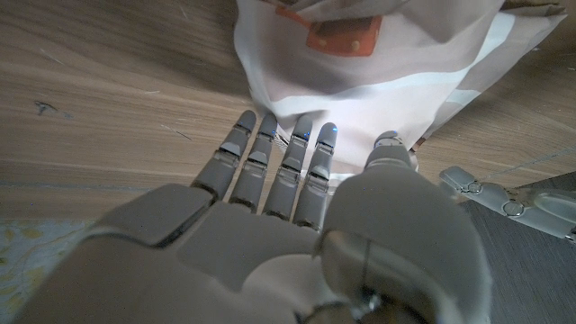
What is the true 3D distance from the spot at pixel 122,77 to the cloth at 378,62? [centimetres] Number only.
20.1
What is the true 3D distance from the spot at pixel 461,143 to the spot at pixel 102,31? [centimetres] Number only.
44.7
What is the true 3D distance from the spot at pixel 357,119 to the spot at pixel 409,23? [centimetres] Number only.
7.3
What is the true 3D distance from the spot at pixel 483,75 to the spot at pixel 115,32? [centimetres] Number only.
28.4
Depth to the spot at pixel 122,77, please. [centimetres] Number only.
16.8
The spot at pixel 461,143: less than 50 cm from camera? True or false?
True
